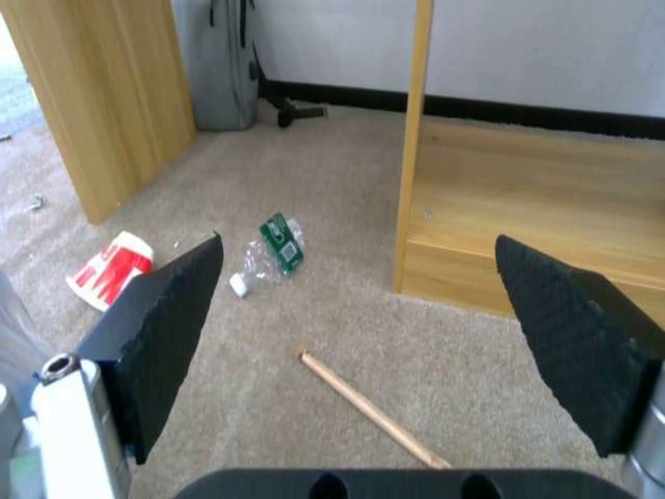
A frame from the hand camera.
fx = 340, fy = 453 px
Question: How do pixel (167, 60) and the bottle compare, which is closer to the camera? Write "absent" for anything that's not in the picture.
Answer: The nearer one is the bottle.

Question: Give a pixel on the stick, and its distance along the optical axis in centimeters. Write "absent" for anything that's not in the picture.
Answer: (371, 408), 45.7cm

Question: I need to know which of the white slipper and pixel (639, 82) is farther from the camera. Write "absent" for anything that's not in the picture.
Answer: absent

